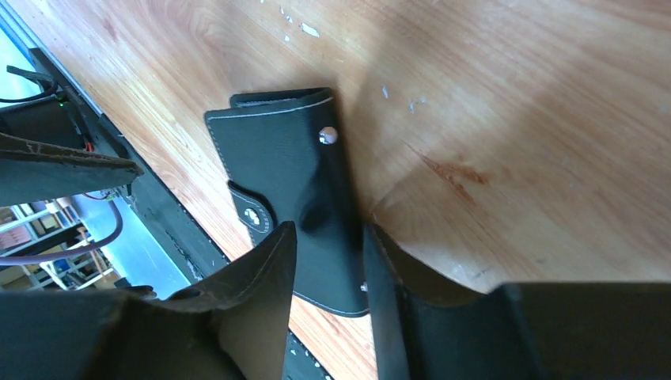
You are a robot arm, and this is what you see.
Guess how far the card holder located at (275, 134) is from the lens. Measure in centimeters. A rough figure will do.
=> 13
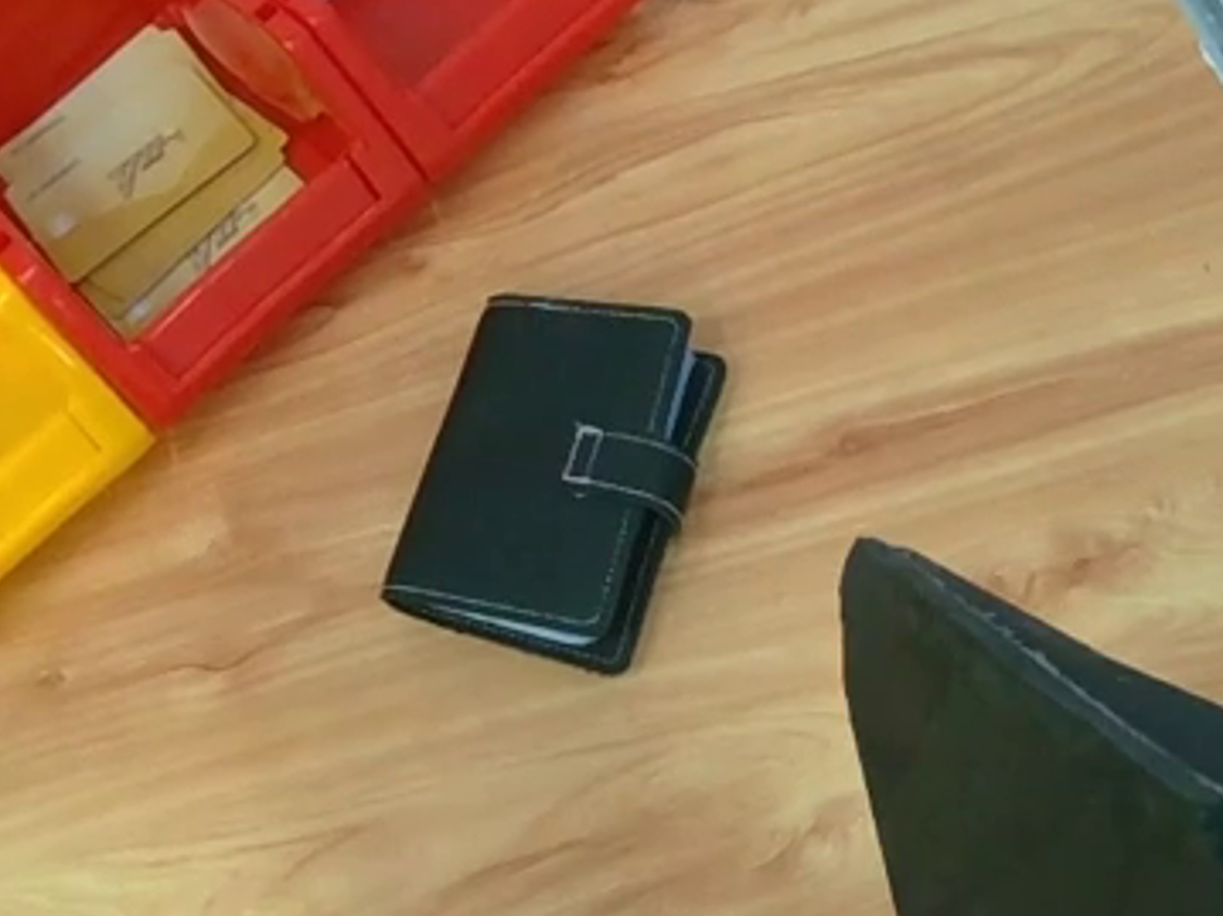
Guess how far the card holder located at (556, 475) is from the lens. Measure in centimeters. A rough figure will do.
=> 43
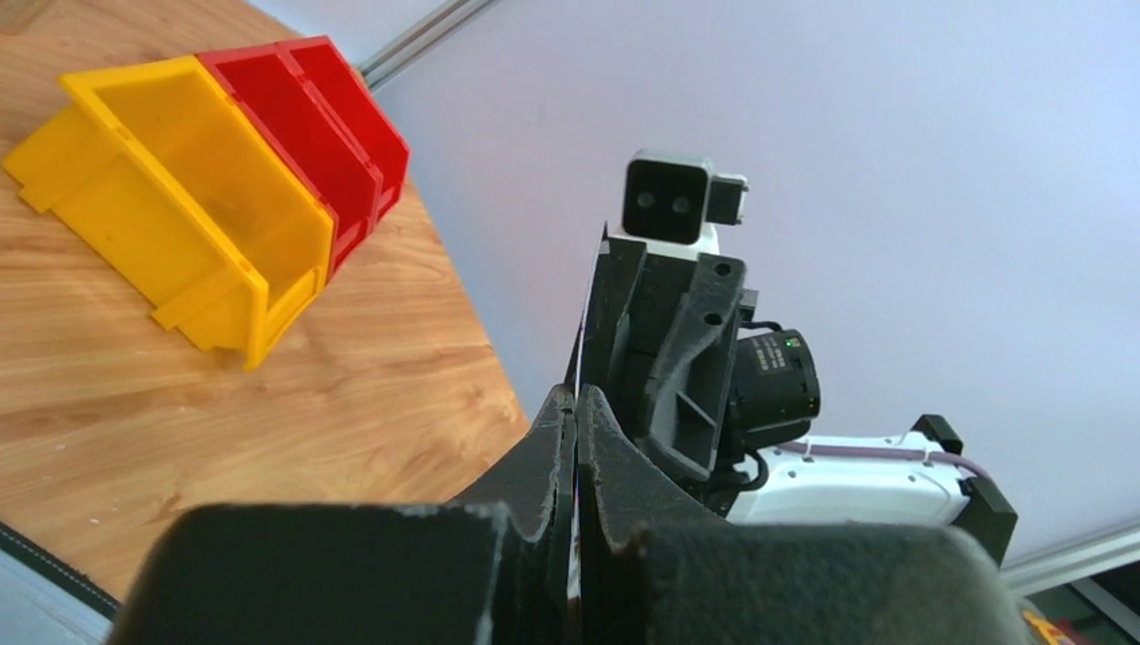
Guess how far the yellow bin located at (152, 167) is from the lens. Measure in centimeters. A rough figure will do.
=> 31
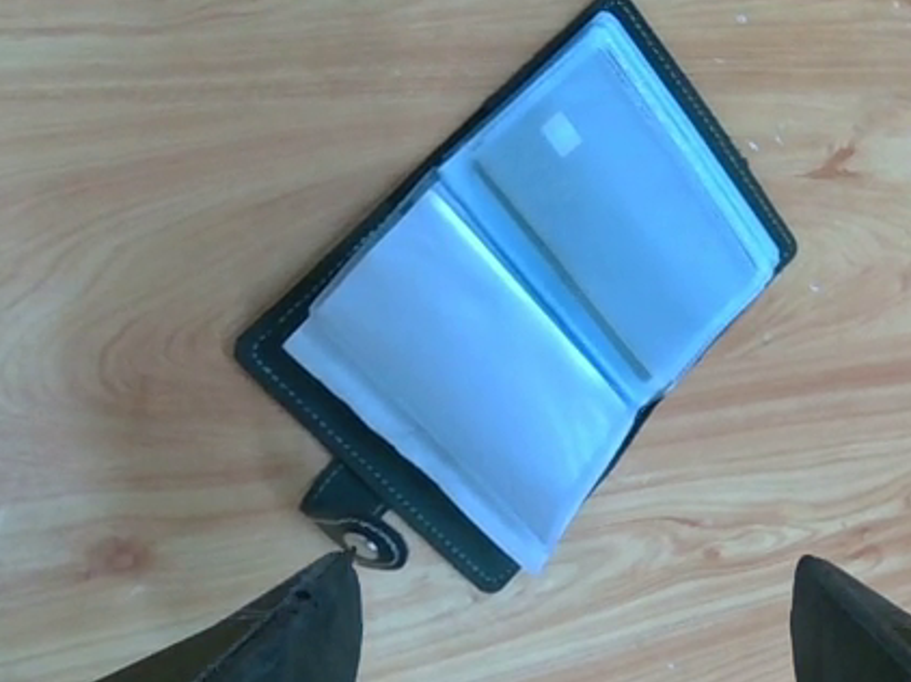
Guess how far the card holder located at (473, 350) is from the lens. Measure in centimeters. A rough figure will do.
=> 26
